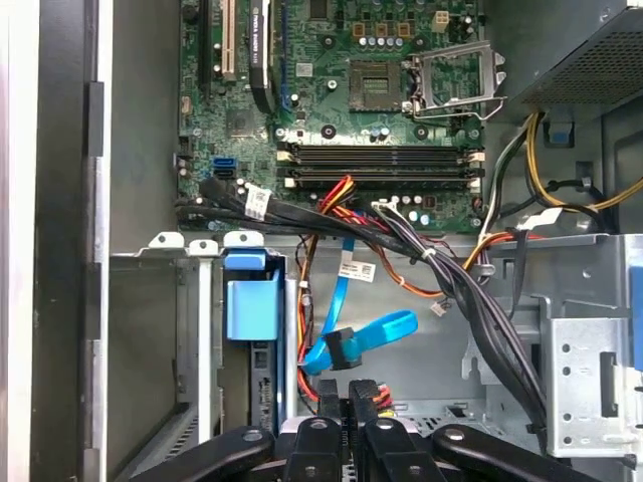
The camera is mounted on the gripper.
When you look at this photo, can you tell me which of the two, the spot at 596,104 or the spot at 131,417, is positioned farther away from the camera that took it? spot at 596,104
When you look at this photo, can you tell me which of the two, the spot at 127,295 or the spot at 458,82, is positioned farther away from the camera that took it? spot at 458,82
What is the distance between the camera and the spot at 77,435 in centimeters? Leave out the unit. 16
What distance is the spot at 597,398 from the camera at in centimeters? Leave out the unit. 17
